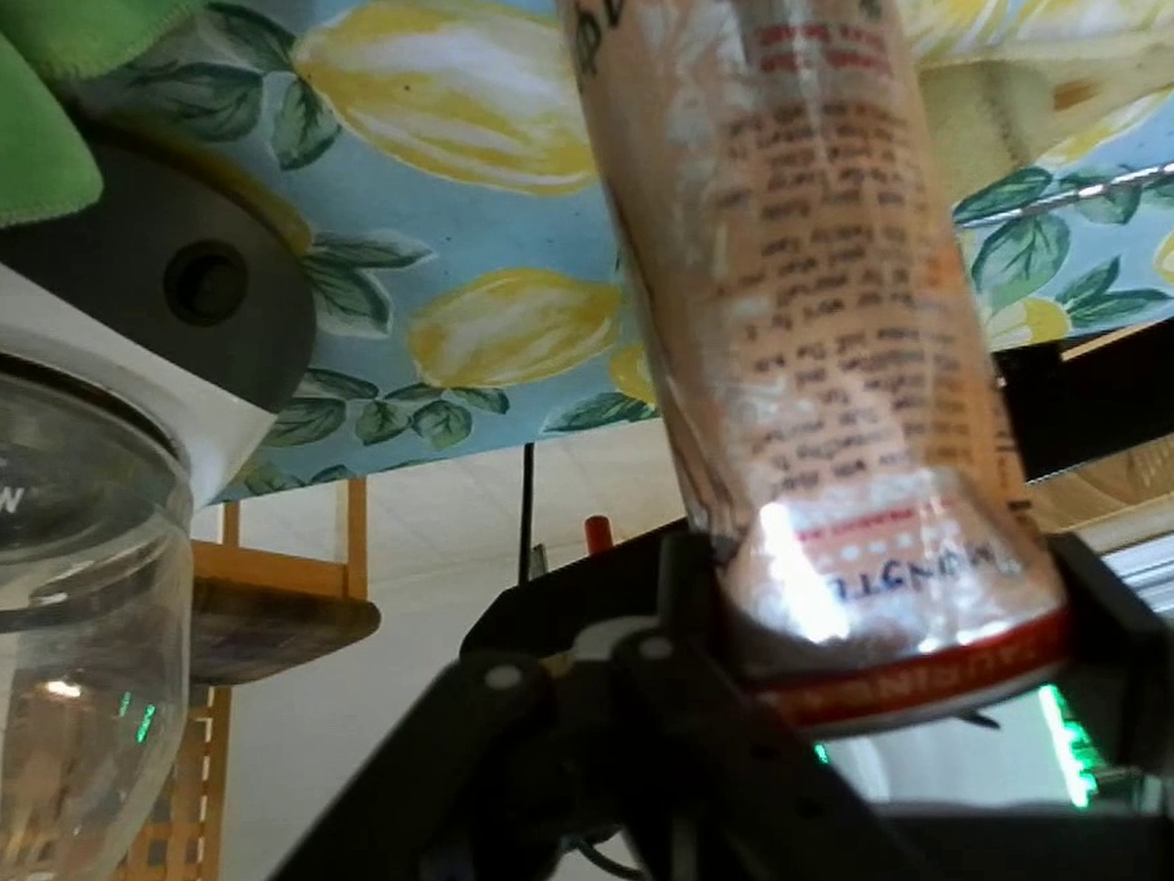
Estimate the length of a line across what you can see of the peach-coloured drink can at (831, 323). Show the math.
Actual size ≈ 5.1 cm
Endpoints: (653, 374), (967, 285)
Apparent size = √((967 - 653)² + (374 - 285)²) = 326 px
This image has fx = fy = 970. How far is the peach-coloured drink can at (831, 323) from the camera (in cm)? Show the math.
Distance from the camera = focal length · actual size / apparent size = 970 · 5.1 / 326 = 15.2 cm
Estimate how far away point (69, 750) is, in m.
0.256
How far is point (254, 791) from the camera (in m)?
2.447
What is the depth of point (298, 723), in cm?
252.2
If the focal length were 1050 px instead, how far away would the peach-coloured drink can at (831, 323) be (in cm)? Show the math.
Distance from the camera = focal length · actual size / apparent size = 1050 · 5.1 / 326 = 16.4 cm
